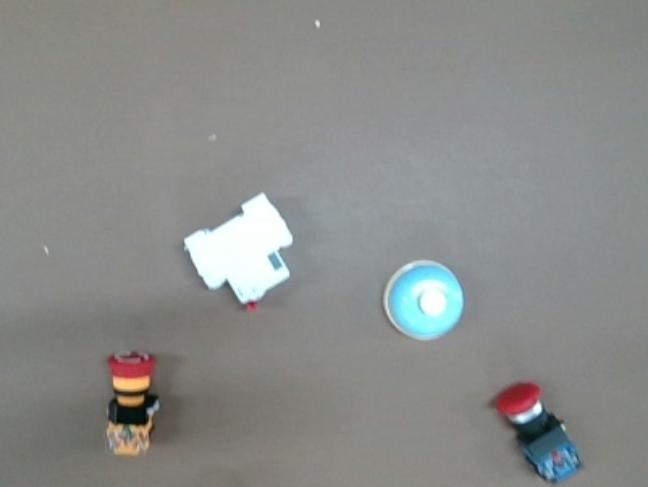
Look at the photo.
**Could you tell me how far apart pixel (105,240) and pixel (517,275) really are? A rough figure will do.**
around 35 centimeters

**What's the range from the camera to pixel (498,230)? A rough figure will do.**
around 53 centimeters

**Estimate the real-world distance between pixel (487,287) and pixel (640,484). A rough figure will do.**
around 22 centimeters

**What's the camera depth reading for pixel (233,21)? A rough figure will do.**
around 52 centimeters

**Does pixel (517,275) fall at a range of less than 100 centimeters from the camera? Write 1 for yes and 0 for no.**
1

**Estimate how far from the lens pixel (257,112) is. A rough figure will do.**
around 52 centimeters

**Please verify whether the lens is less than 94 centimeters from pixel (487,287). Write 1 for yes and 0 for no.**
1

